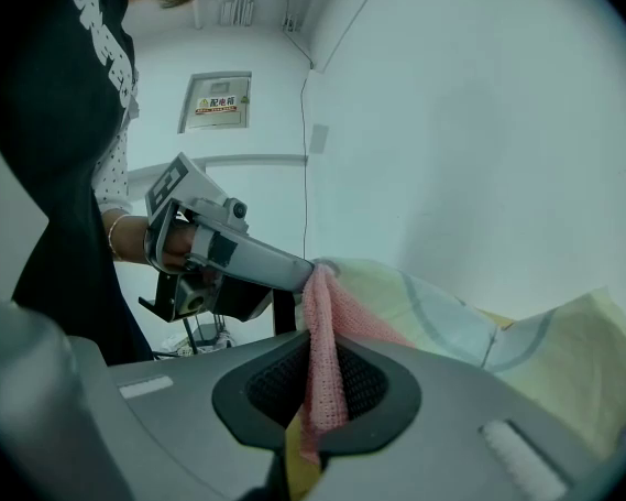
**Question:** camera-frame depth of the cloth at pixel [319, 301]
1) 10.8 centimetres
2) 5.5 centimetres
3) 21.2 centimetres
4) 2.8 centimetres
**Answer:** 1) 10.8 centimetres

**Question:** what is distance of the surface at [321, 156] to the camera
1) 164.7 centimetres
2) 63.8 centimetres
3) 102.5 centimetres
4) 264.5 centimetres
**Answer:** 3) 102.5 centimetres

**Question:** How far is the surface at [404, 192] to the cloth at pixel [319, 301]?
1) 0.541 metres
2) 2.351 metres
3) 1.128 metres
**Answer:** 1) 0.541 metres

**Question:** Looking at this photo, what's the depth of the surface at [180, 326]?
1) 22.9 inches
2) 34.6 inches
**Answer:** 2) 34.6 inches

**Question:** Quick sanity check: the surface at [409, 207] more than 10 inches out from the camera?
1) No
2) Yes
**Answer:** 2) Yes

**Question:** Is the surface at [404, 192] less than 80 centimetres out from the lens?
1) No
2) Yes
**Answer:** 2) Yes

